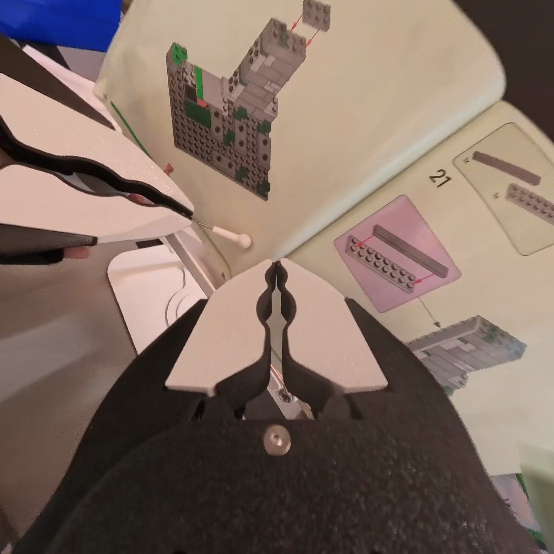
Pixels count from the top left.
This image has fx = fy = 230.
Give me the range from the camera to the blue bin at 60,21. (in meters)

It's roughly 0.342 meters from the lens.

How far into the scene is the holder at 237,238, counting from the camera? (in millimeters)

Maybe 162 millimeters.

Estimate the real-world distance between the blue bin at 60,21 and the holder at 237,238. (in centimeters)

Looks like 48.9 centimeters.

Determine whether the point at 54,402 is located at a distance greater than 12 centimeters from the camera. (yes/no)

Yes

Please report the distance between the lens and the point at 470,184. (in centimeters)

Around 10.6 centimeters.

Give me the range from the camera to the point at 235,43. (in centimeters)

It's roughly 13.4 centimeters from the lens.

